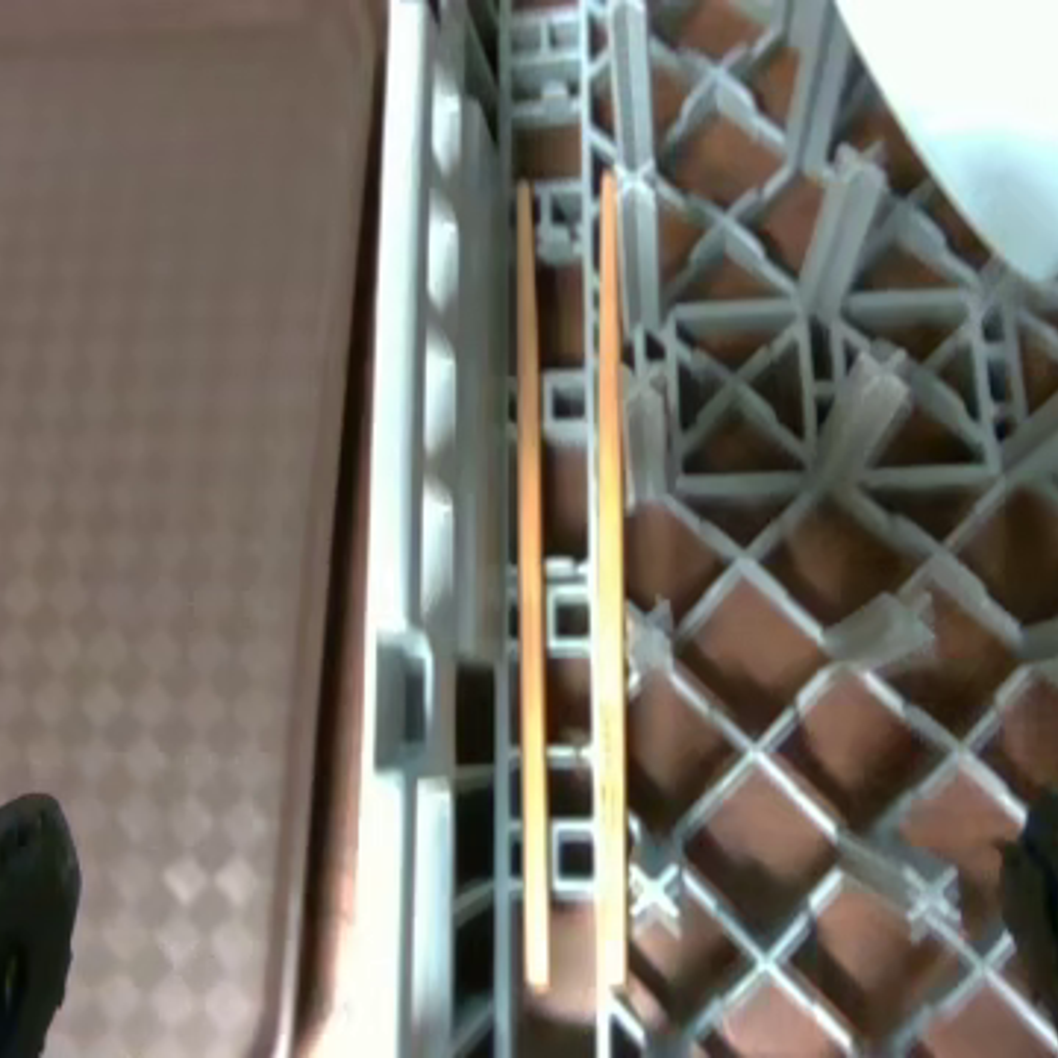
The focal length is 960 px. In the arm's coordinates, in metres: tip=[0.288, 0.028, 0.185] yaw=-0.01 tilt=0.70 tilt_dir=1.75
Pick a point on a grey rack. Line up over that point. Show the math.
Grey rack: pixel (859, 733)
Where the gripper would land: (626, 814)
Error right in the picture ~ 0.067 m
Error up in the picture ~ 0.023 m
Picture right, in the arm's axes = (cos(yaw), sin(yaw)) = (cos(-0.01), sin(-0.01)) = (1.000, -0.010)
Picture up, in the arm's axes = (-sin(yaw), cos(yaw)) = (0.010, 1.000)
Move = error right * picture right + error up * picture up = 0.067 * (1.000, -0.010) + 0.023 * (0.010, 1.000) = (0.067, 0.022) m
Goal = tip + move = (0.288, 0.028) + (0.067, 0.022) = (0.355, 0.050) m
Distance to move = sqrt(0.067**2 + 0.022**2) = 0.071 m
Lined up already (within 0.02 m)? 0.071 >= 0.02, so no
